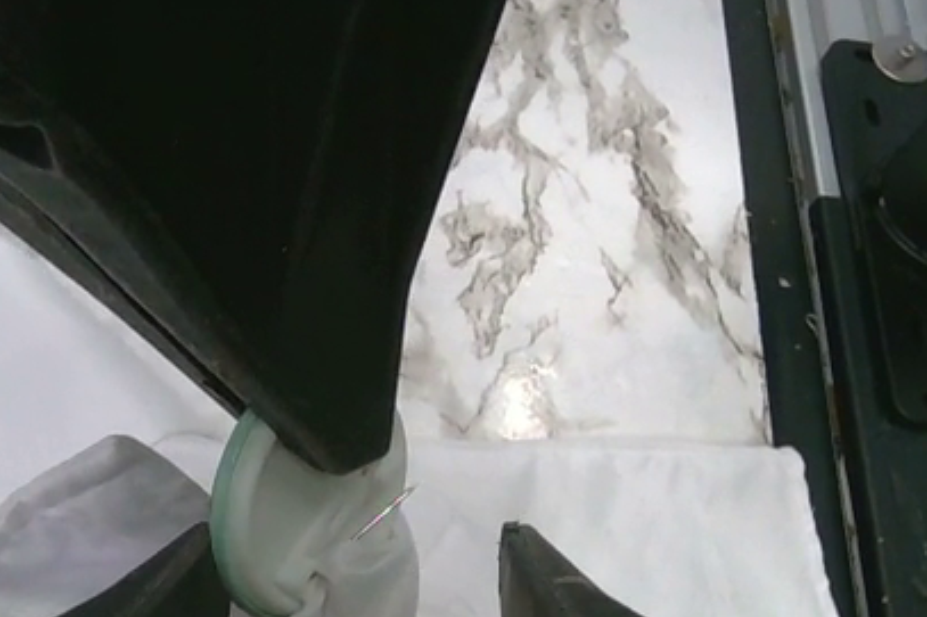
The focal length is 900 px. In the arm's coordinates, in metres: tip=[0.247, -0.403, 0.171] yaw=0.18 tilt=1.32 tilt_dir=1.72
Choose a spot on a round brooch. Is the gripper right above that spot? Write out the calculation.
Round brooch: pixel (263, 527)
Spot straight below the gripper: (361, 546)
Offset right in the image ≈ -0.016 m
Offset up in the image ≈ -0.004 m
Image right, in the arm's axes = (cos(yaw), sin(yaw)) = (cos(0.18), sin(0.18)) = (0.984, 0.179)
Image up, in the arm's axes = (-sin(yaw), cos(yaw)) = (-0.179, 0.984)
Move = offset right · image right + offset up · image up = -0.016 · (0.984, 0.179) + (-0.004) · (-0.179, 0.984) = (-0.015, -0.007) m
New position = tip + move = (0.247, -0.403) + (-0.015, -0.007) = (0.232, -0.410) m
Distance to move = √((-0.015)² + (-0.007)²) = 0.017 m
Lined up (within 0.02 m)? 0.017 < 0.02, so yes
